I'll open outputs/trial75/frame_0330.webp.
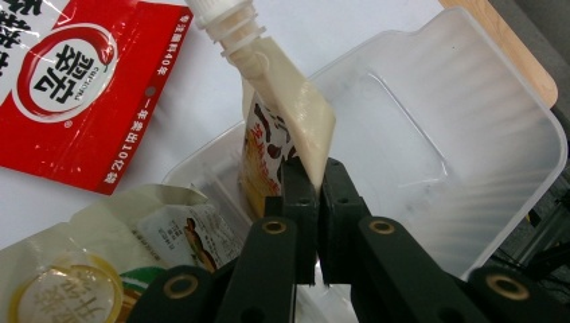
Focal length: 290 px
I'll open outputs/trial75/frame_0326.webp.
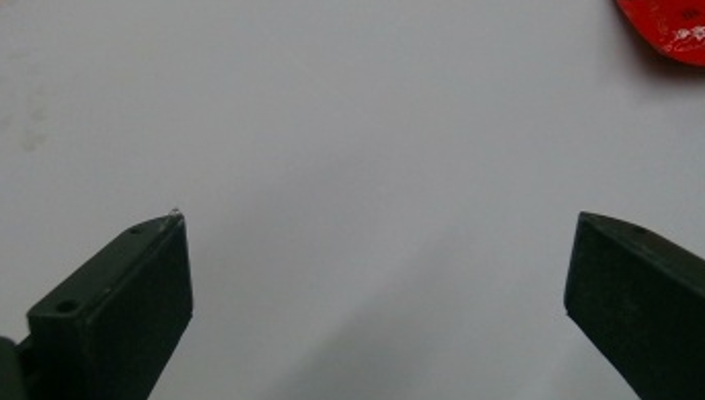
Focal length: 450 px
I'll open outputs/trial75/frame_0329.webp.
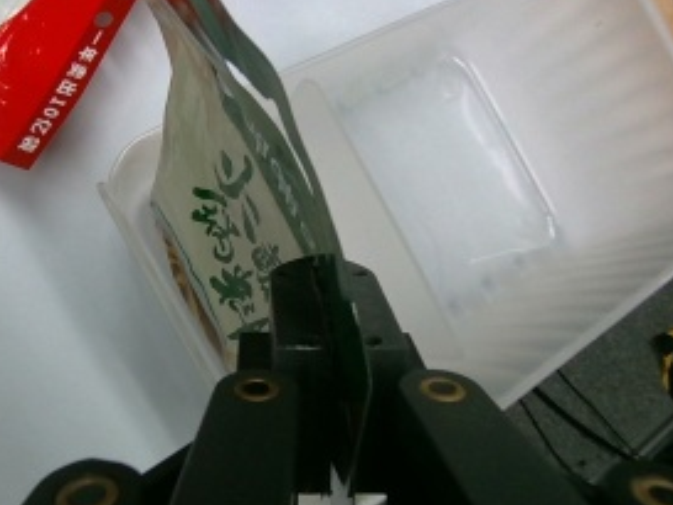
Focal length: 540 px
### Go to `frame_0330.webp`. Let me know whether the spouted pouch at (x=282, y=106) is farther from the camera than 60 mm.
yes

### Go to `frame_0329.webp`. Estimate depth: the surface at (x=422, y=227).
288 mm

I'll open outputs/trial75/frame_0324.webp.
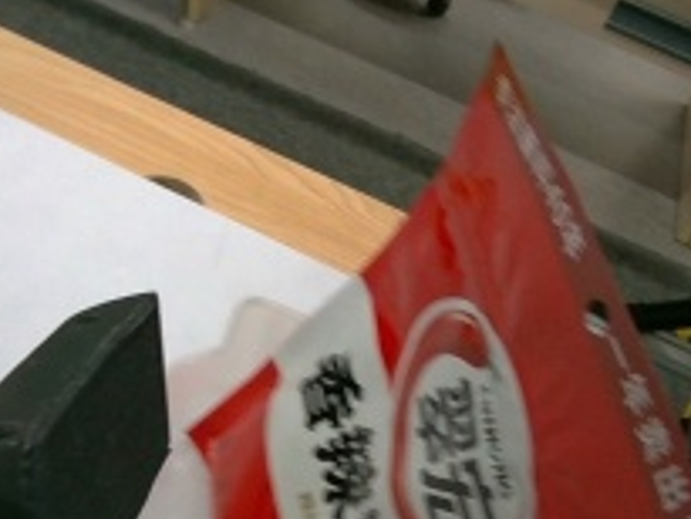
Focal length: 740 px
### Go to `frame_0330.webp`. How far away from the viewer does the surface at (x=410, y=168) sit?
259 mm

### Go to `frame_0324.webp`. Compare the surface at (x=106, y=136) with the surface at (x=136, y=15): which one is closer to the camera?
the surface at (x=106, y=136)

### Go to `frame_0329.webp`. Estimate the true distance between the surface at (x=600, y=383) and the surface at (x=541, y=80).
1014 mm

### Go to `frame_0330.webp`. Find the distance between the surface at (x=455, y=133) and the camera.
249 mm

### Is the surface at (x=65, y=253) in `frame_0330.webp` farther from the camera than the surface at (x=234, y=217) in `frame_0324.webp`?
no

